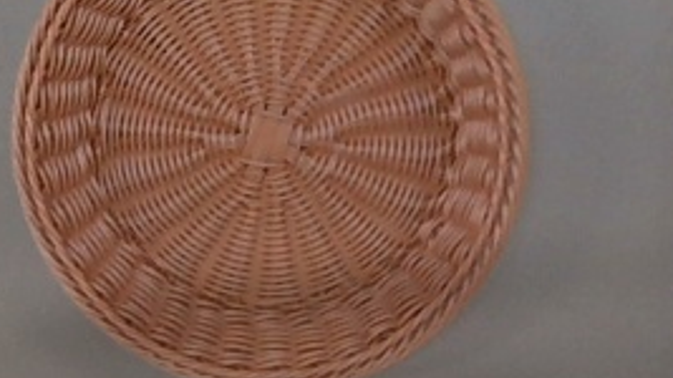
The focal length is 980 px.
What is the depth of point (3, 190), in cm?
62.5
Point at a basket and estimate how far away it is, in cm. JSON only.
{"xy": [270, 102], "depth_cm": 59.1}
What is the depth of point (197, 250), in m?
0.615
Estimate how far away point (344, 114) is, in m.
0.589
